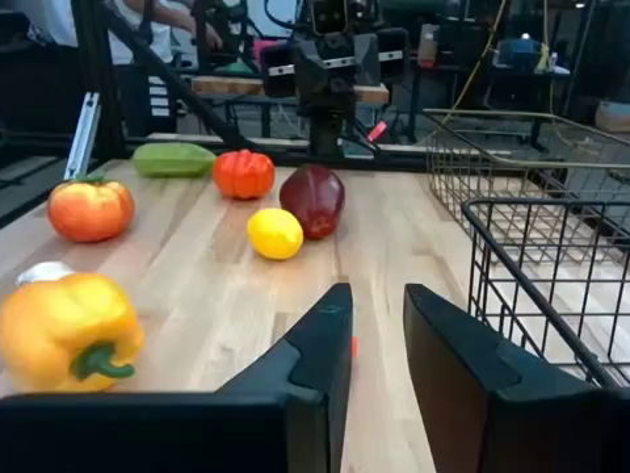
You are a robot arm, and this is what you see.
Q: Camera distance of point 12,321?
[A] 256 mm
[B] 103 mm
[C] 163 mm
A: A
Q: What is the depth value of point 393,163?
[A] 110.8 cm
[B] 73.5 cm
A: B
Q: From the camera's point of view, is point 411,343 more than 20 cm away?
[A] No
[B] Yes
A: A
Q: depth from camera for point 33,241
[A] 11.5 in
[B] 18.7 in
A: B
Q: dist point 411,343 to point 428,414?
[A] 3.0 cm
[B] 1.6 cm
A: B
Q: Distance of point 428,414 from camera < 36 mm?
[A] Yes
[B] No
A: B
